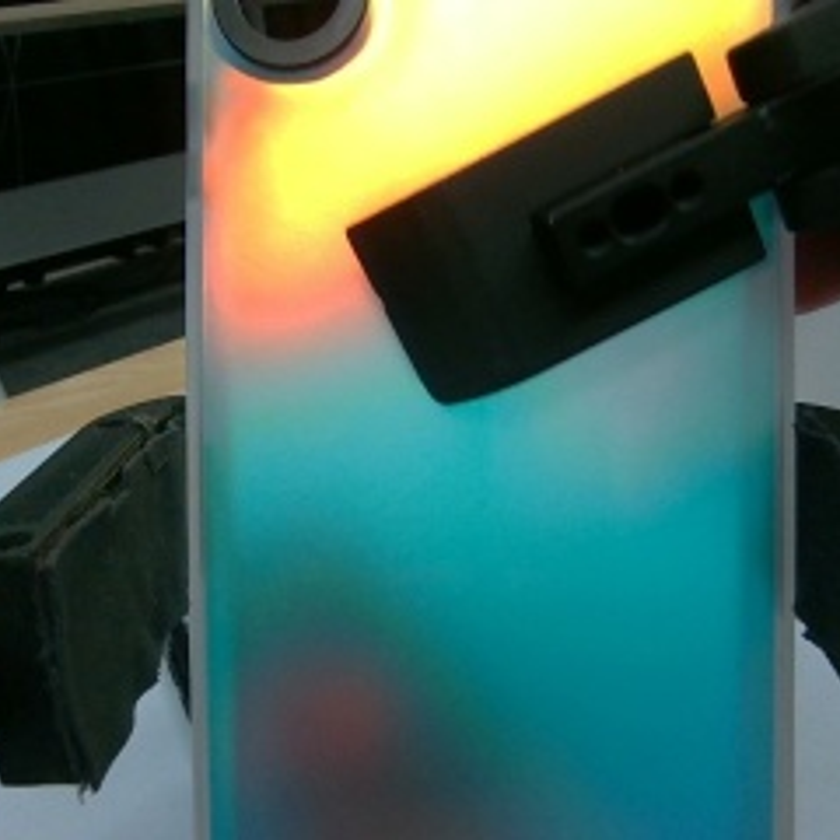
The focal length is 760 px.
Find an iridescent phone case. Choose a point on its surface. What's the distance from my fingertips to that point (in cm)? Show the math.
Where the fingertips would meet: pixel (477, 471), depth: about 11.4 cm
Iridescent phone case: pixel (491, 624), depth: about 8.1 cm
Forward = object depth - fingertip depth = 8.1 - 11.4 = -3.3 cm
Right of the fingertips: about -0.1 cm
Down from the fingertips: about 1.4 cm
Distance = sqrt(forward^2 + right^2 + down^2) = sqrt((-3.3)^2 + (-0.1)^2 + 1.4^2) = 3.6 cm
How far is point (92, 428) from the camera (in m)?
0.090
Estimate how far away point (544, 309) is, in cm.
8.5
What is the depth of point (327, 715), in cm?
7.9
